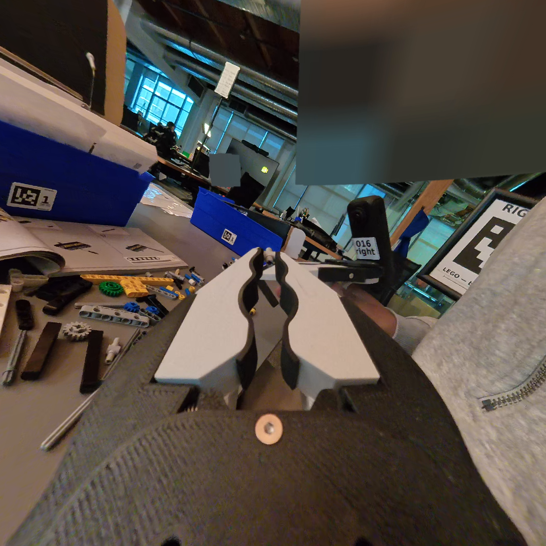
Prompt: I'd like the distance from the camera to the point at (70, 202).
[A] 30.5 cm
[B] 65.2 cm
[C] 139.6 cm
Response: A

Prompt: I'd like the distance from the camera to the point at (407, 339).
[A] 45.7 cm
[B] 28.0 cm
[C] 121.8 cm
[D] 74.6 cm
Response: B

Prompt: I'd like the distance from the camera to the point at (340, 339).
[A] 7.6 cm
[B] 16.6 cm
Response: A

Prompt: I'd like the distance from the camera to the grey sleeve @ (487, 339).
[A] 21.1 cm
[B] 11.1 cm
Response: A

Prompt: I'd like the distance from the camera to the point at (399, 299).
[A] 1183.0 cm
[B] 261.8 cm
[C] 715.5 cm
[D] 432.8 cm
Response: D

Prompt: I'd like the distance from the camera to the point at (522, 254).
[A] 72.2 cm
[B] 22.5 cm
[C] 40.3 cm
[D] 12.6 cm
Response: B

